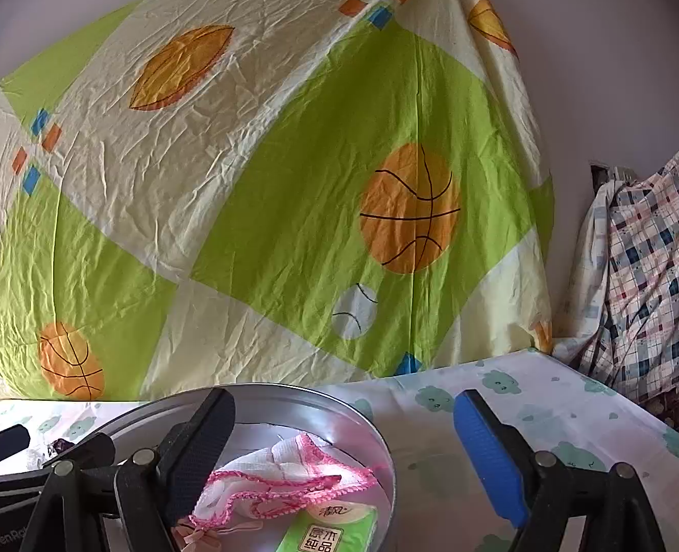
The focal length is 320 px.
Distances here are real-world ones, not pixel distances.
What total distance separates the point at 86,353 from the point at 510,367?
615mm

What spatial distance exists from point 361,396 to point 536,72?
0.597m

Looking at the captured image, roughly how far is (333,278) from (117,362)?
34.1 cm

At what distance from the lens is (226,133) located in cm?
33.4

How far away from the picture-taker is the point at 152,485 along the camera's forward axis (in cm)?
5.6

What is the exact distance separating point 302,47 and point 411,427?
0.472 metres

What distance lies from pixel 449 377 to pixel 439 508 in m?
0.221

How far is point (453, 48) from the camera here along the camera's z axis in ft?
1.140

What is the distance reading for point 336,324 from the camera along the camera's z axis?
0.395 m

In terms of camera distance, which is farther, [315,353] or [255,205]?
[315,353]

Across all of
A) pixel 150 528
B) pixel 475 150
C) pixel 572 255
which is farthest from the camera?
pixel 572 255

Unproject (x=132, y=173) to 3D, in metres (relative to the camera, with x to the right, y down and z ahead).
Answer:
(-0.259, -0.135, 0.319)

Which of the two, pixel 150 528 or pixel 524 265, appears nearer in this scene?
pixel 150 528

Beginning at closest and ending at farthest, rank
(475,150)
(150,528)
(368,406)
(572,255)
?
(150,528) < (368,406) < (475,150) < (572,255)

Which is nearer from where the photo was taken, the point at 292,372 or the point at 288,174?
the point at 288,174

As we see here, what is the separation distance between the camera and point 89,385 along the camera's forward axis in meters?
0.361

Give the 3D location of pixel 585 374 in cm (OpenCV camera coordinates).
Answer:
(40.4, 14.8, 37.7)

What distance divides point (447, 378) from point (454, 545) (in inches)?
9.98

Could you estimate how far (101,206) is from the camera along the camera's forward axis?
316 millimetres

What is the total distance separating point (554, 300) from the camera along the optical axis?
422 mm

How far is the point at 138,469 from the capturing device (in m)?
0.057

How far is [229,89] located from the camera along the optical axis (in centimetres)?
32.4

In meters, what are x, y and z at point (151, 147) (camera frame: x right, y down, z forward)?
(-0.233, -0.167, 0.319)
